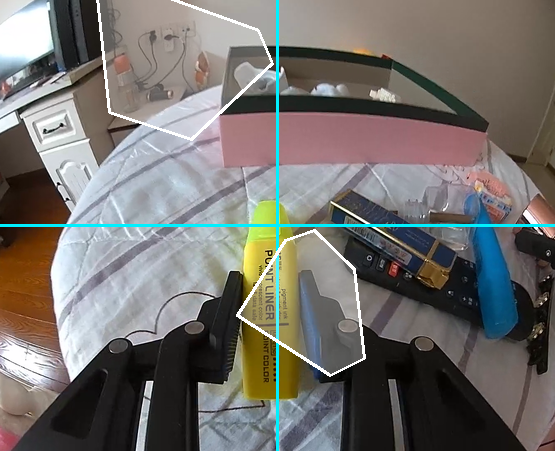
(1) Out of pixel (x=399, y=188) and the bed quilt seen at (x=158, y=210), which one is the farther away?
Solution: pixel (x=399, y=188)
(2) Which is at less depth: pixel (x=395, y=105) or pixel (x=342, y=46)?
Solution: pixel (x=395, y=105)
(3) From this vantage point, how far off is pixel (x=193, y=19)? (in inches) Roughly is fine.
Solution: 34
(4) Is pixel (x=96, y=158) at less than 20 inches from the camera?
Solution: No
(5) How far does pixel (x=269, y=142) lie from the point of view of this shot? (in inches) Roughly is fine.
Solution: 7
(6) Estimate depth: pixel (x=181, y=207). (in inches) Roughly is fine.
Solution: 6
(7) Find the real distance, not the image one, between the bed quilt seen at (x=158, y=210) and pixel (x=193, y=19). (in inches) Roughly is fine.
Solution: 48
